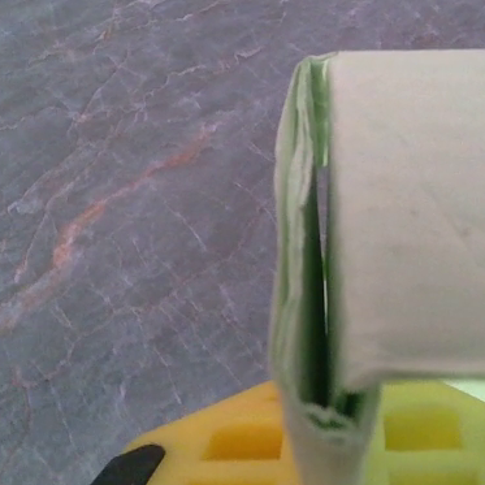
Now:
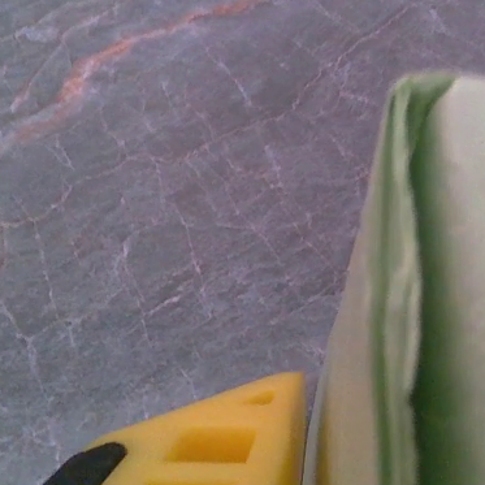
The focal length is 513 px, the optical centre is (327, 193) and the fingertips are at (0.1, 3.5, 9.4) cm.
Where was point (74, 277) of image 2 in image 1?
[86, 420]
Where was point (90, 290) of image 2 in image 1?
[100, 429]
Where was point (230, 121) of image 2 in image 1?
[190, 267]
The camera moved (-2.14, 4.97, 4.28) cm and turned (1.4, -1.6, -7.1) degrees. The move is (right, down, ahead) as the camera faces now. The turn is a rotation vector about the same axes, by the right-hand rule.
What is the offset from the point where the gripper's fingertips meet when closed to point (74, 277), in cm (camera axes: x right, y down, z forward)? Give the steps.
In image 1: (86, 420)
Lens distortion: small
Without the rotation = (86, 420) rotated by (-1.4, 1.6, 7.1) degrees = (74, 401)
Shift in y = 401 - 277 = 124 px
Pixels from centre = 401 - 193 = 208 px
Depth = (focal length * move down - pixels from centre * move ahead) / shift = (513 * 4.97 - 208 * 4.28) / 124 = (2549.61 - 890.24) / 124 = 1659.37 / 124 = 13.4 cm
Right of the camera = (x - centre x) * depth / focal length = (74 - 327) * 13.4 / 513 = -6.6 cm
Down from the camera = (y - centre y) * depth / focal length = (277 - 193) * 13.4 / 513 = 2.2 cm
Offset = (right, down, depth) - fingertips = (-6.6, 2.2, 13.4) - (0.1, 3.5, 9.4) = (-6.7, -1.3, 4.0) cm
Between the fingers? no
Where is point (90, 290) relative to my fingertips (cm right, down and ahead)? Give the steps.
In image 1: (100, 429)
Lens distortion: small
Without the rotation = (100, 429) rotated by (-1.4, 1.6, 7.1) degrees = (87, 412)
Shift in y = 412 - 290 = 122 px
Pixels from centre = 412 - 193 = 219 px
Depth = (focal length * move down - pixels from centre * move ahead) / shift = (513 * 4.97 - 219 * 4.28) / 122 = (2549.61 - 937.32) / 122 = 1612.29 / 122 = 13.2 cm
Right of the camera = (x - centre x) * depth / focal length = (90 - 327) * 13.2 / 513 = -6.1 cm
Down from the camera = (y - centre y) * depth / focal length = (290 - 193) * 13.2 / 513 = 2.5 cm
Offset = (right, down, depth) - fingertips = (-6.1, 2.5, 13.2) - (0.1, 3.5, 9.4) = (-6.2, -1.0, 3.8) cm
Between the fingers? no
